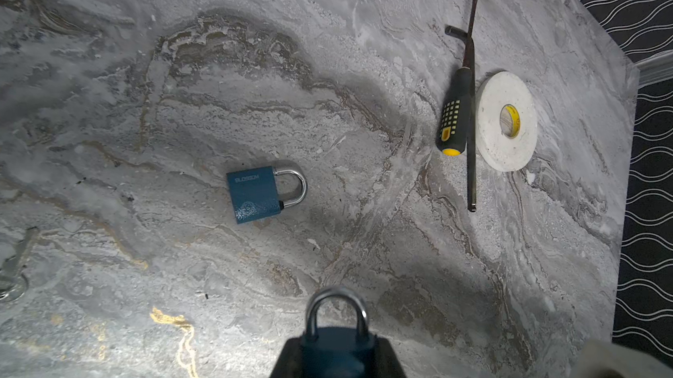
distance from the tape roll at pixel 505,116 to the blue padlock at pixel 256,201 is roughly 34 cm
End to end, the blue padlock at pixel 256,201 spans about 6 cm.
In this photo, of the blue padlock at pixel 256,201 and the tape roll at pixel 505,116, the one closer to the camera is the blue padlock.
